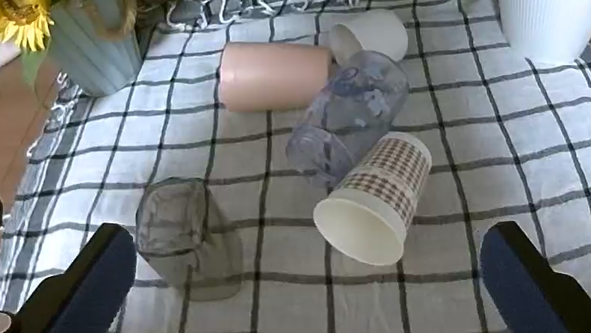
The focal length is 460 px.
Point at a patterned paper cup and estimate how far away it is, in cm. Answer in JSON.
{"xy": [364, 218], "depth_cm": 31.2}
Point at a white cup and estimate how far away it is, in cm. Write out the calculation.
Position in the image: (376, 29)
Opposite edges: (327, 38), (407, 34)
Size in pixels = sqrt((407 - 327)^2 + (38 - 34)^2) = 80 px
Real size ≈ 8.5 cm
Depth = focal length * real size / size in pixels = 460 * 8.5 / 80 = 48.9 cm
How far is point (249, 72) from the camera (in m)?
0.45
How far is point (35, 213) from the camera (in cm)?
43.5
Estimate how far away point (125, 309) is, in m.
0.35
